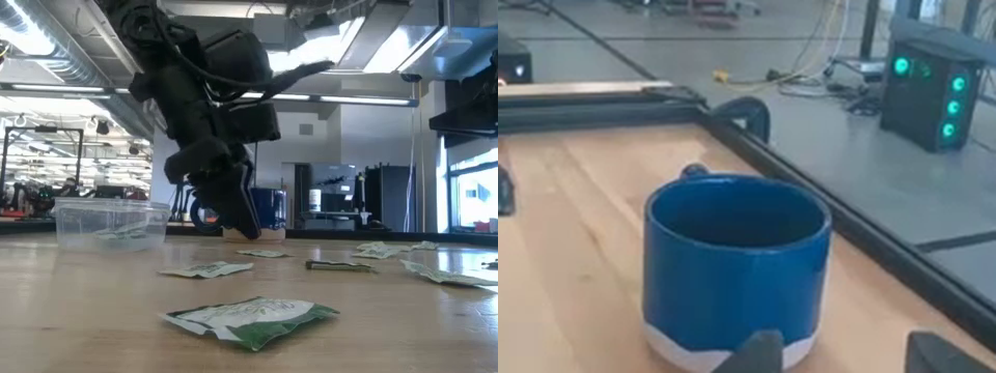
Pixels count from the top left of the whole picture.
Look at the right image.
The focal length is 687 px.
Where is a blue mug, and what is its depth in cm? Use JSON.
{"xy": [733, 269], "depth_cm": 33.4}
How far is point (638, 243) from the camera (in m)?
0.50
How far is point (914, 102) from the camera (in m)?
3.40
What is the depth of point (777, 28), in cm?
473.4
